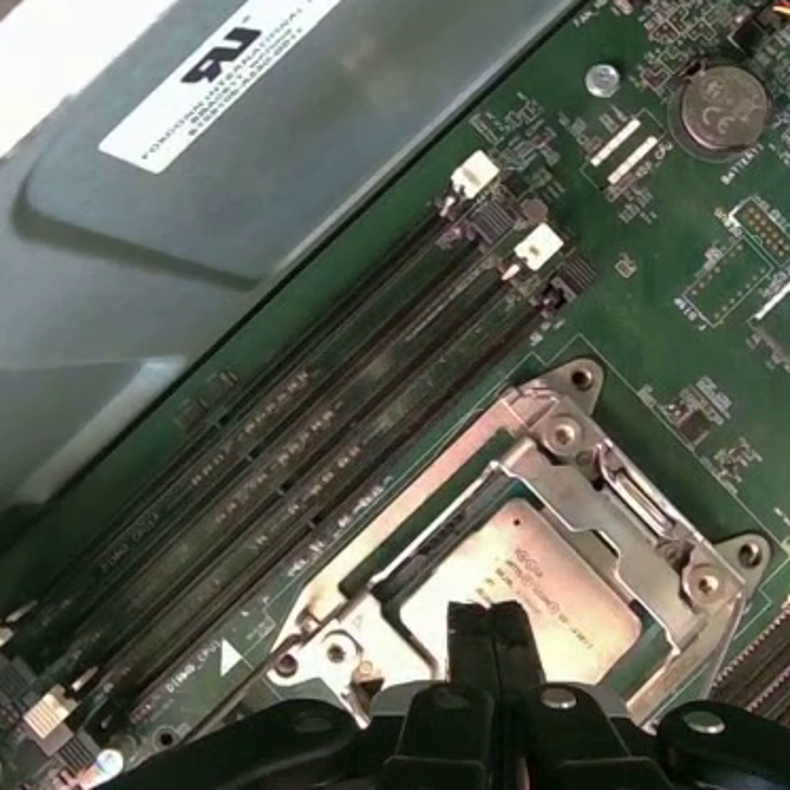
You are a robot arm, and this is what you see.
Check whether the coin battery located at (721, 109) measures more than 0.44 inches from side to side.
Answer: Yes.
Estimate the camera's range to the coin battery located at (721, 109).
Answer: Its depth is about 7.5 inches.
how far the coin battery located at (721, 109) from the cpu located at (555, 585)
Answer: That's roughly 4.4 inches.
